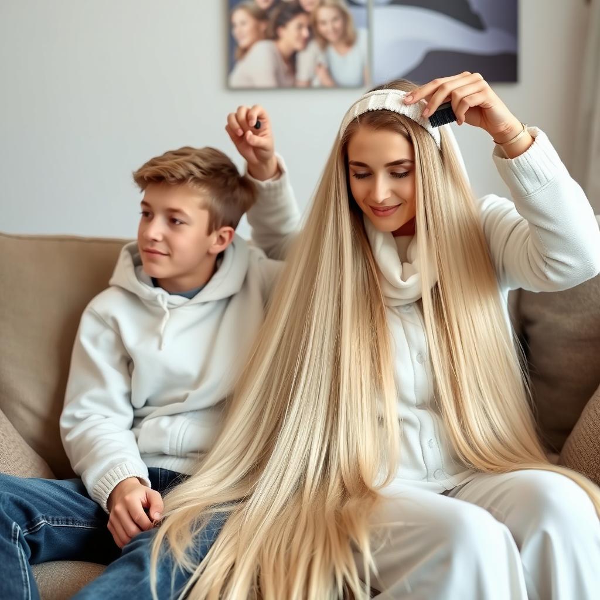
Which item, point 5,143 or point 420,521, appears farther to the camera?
point 5,143

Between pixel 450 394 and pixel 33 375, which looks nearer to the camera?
pixel 450 394

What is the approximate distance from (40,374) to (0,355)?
0.29ft

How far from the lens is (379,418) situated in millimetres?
1213

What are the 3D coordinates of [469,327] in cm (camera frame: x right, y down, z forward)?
(29, 5, 121)

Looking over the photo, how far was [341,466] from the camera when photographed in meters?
1.14

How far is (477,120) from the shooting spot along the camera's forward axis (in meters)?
1.14

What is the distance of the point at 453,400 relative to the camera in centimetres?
119

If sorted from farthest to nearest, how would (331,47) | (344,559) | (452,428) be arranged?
(331,47) > (452,428) > (344,559)

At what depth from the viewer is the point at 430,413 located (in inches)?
47.7

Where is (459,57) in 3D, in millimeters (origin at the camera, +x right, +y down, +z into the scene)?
(442, -671, 1931)

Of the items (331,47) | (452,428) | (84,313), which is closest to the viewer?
(452,428)

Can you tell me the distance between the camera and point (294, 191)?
6.64ft

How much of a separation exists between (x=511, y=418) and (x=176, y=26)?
1413mm

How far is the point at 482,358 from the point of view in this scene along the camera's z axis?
1208 millimetres

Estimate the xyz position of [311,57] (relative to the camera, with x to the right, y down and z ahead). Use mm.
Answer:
(32, -670, 1930)

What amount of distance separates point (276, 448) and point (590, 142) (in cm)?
127

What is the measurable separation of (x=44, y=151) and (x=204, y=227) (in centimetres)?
89

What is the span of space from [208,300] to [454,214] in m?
0.50

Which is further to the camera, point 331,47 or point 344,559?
point 331,47

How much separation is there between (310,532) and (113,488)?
370 mm

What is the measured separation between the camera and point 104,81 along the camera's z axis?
6.49ft

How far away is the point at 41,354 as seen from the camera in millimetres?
1428
